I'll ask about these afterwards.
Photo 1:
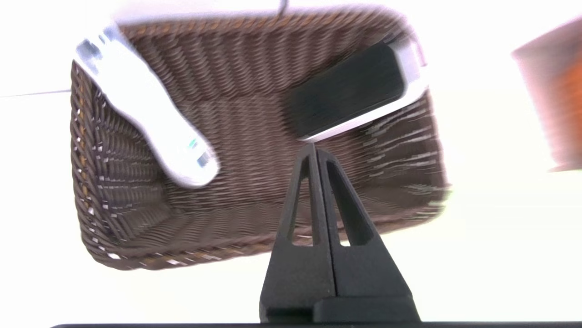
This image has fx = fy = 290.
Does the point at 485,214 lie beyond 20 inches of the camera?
No.
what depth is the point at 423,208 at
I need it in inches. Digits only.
9.6
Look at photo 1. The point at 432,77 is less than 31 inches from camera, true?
Yes.
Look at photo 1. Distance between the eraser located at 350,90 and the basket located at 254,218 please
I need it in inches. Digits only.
6.0
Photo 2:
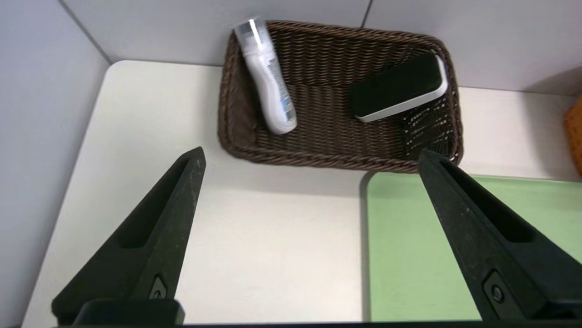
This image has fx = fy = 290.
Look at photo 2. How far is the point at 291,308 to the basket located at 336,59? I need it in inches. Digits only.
13.9
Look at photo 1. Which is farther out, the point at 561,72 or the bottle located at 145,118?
point at 561,72
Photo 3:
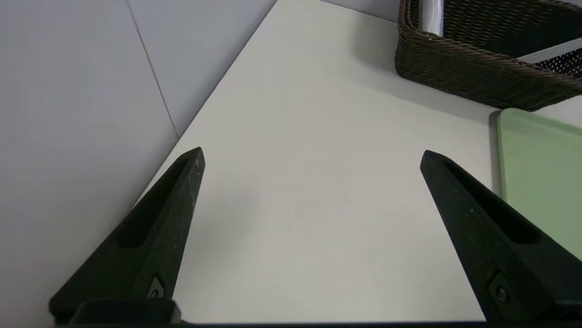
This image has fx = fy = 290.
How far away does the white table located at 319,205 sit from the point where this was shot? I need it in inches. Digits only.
14.0
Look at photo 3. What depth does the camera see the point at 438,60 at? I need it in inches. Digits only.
16.8
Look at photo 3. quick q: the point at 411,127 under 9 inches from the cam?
No.
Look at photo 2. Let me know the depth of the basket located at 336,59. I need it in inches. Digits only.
17.1
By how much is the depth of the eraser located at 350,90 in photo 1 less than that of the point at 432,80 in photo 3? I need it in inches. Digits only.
7.5
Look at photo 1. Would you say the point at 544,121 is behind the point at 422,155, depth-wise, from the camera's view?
Yes.
